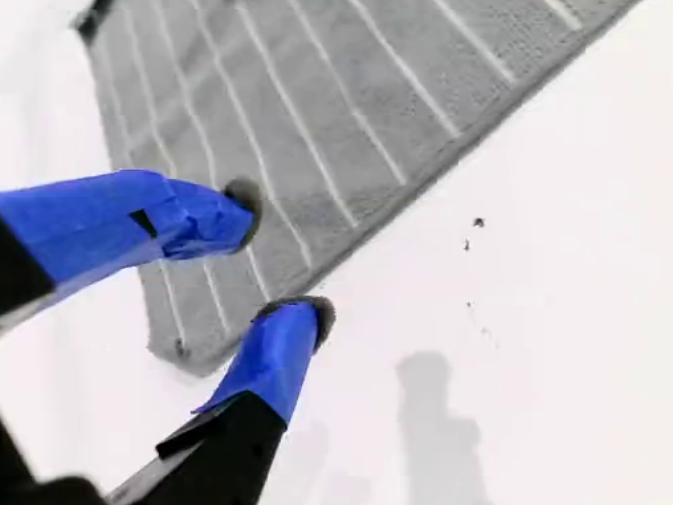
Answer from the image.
Seen from the camera, of the surface at (368,74) and the surface at (176,96) the further one is the surface at (176,96).
Measured from the camera, the farther of the surface at (387,491) and the surface at (290,249) is the surface at (290,249).
The distance from the camera to the surface at (150,333) is 27.7 centimeters.
Of the pair the surface at (217,7) and the surface at (527,326), the one farther out is the surface at (217,7).
The surface at (527,326) and the surface at (290,249) sit about 10.0 centimeters from each other.
The estimated distance from the surface at (387,491) to the surface at (176,96) is 22.1 centimeters.
